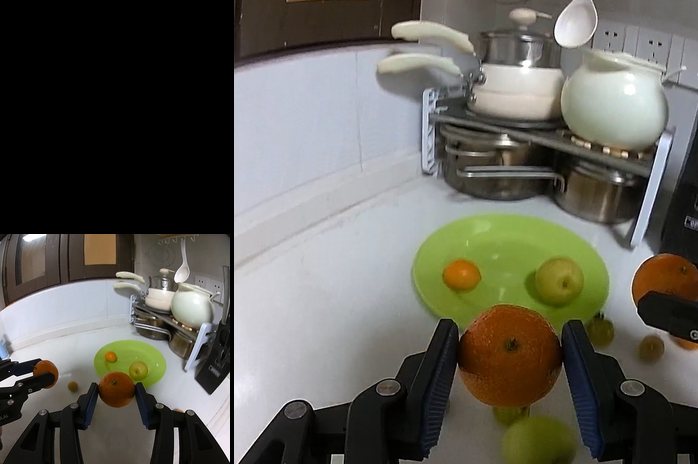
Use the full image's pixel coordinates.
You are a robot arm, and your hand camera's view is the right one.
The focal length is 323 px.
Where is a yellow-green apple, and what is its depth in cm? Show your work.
Location: (559, 281)
Edge pixels: (535, 290), (583, 273)
Size in pixels = √((583 − 535)² + (290 − 273)²) = 51 px
Physical size ≈ 5.1 cm
Distance = focal length × physical size / size in pixels = 323 × 5.1 / 51 = 32.3 cm
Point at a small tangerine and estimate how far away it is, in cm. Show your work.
Location: (461, 274)
Edge pixels: (449, 263), (474, 288)
Size in pixels = √((474 − 449)² + (288 − 263)²) = 35 px
Physical size ≈ 3.6 cm
Distance = focal length × physical size / size in pixels = 323 × 3.6 / 35 = 33.2 cm
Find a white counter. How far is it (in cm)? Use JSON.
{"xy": [252, 336], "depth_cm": 24.8}
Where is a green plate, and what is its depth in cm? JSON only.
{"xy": [503, 231], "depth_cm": 43.9}
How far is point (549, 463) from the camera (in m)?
0.169
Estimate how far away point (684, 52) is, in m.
0.428
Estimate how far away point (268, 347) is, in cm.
24.3
